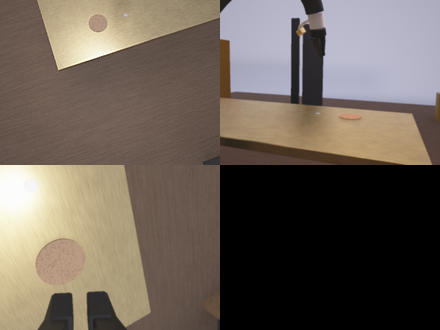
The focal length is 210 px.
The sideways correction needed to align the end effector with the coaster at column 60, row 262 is 0.03 meters left.
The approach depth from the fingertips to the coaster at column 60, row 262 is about 0.25 meters.
